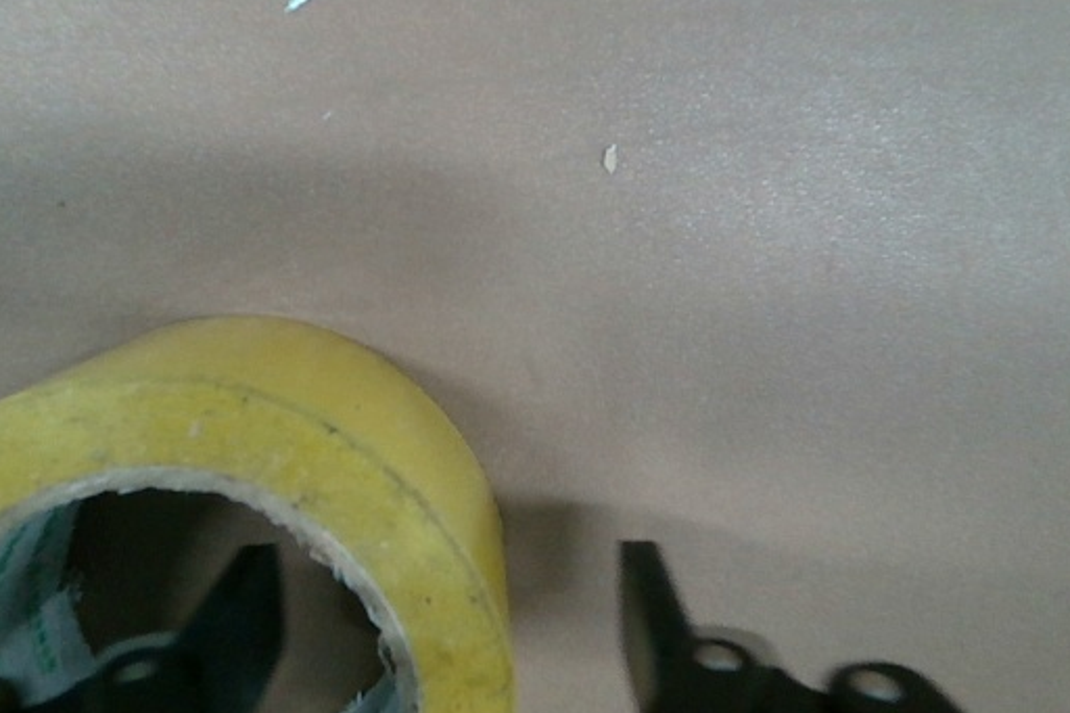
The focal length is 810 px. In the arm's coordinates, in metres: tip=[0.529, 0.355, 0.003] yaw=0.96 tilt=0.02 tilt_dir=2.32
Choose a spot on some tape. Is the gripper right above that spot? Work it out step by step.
Tape: pixel (281, 454)
Going straight down, the gripper lands at: (449, 575)
Offset right in the picture ~ -0.020 m
Offset up in the picture ~ 0.041 m
Picture right, in the arm's axes = (cos(yaw), sin(yaw)) = (cos(0.96), sin(0.96)) = (0.574, 0.819)
Picture up, in the arm's axes = (-sin(yaw), cos(yaw)) = (-0.819, 0.574)
Move = offset right * picture right + offset up * picture up = -0.020 * (0.574, 0.819) + 0.041 * (-0.819, 0.574) = (-0.045, 0.007) m
New position = tip + move = (0.529, 0.355) + (-0.045, 0.007) = (0.484, 0.362) m
Distance to move = sqrt((-0.045)**2 + 0.007**2) = 0.046 m
Lined up (within 0.02 m)? 0.046 >= 0.02, so no
